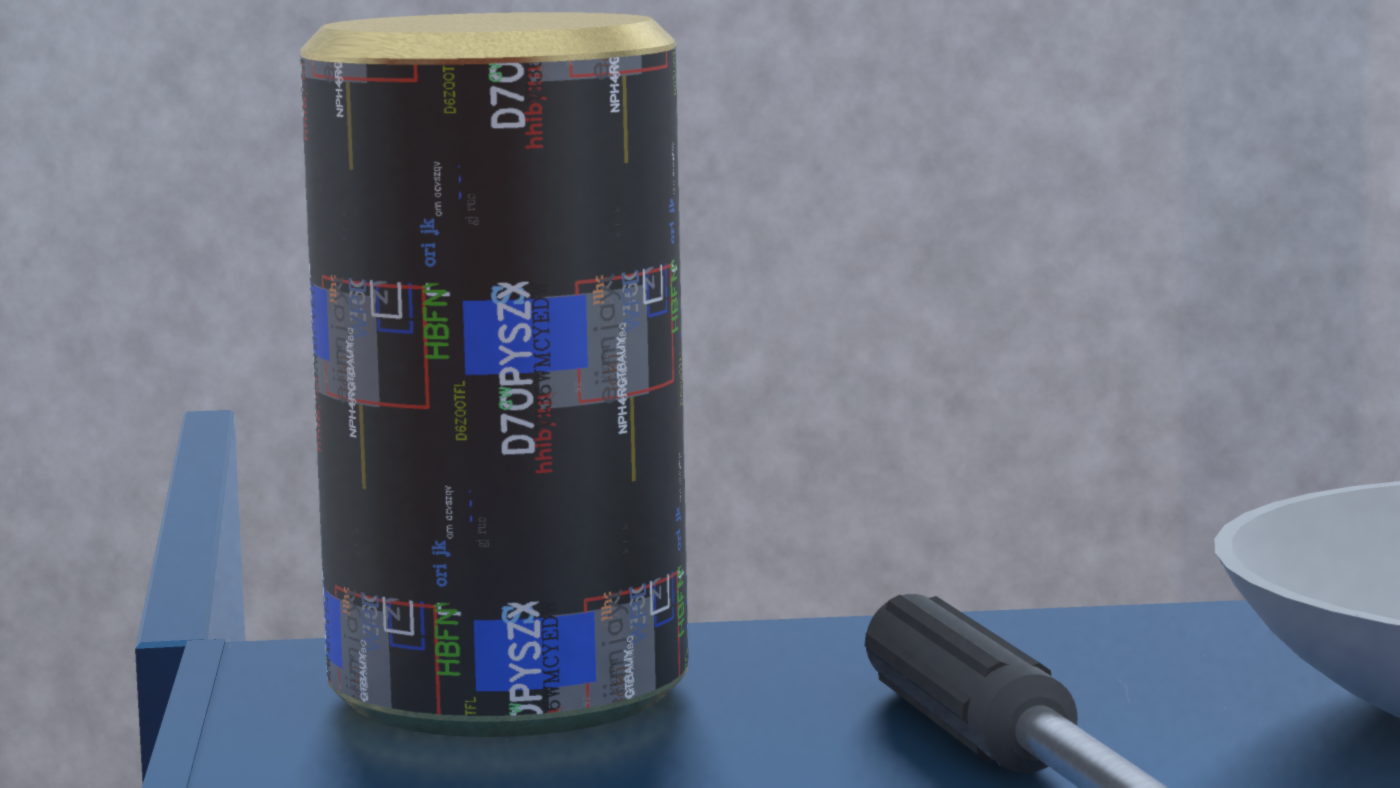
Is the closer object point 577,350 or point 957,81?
point 577,350

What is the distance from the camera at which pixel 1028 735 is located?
0.48 metres

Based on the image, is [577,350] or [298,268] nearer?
[577,350]

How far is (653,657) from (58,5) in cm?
385.1

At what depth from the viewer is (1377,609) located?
0.56 meters

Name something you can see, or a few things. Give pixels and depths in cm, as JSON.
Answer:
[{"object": "screwdriver", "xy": [989, 694], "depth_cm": 49.0}]

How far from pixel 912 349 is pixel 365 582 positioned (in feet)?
11.77

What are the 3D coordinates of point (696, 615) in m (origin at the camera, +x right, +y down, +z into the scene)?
(-0.005, 0.312, 4.214)

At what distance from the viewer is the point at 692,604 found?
165.85 inches

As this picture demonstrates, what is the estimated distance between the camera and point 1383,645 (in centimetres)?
47.9

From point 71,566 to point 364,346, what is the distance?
13.024 feet

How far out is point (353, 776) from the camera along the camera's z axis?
0.50 m

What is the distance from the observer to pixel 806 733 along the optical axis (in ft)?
1.70

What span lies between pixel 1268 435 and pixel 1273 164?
0.37 metres

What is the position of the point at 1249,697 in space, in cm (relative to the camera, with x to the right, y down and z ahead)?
(9.8, 5.4, 53.5)

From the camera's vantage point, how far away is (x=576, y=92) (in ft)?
1.64

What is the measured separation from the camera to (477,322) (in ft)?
1.65
